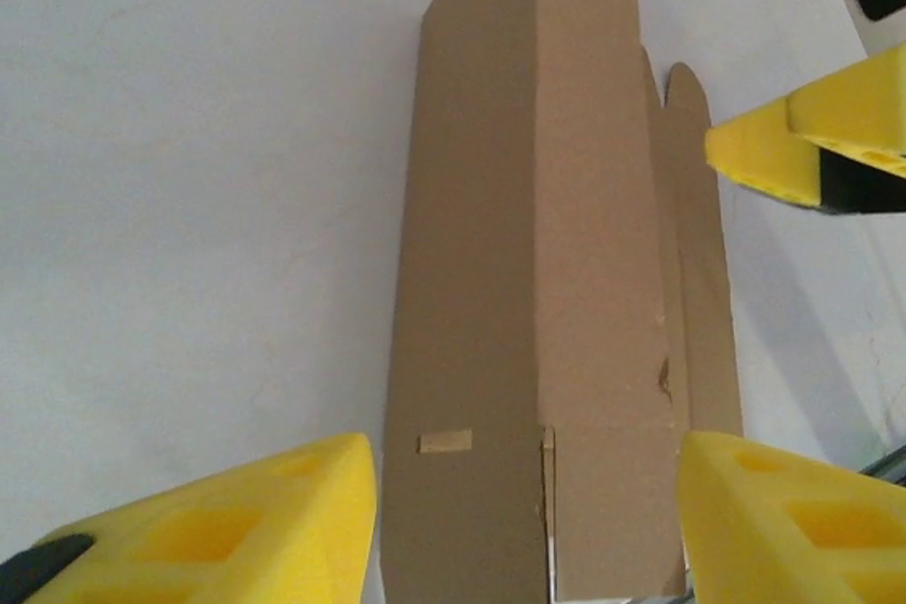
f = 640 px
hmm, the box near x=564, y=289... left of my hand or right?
Right
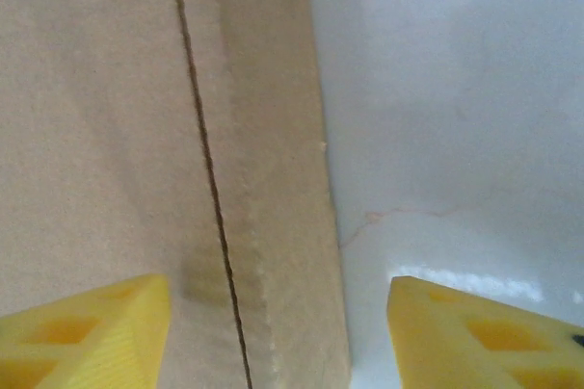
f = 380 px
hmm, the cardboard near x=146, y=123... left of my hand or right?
Left
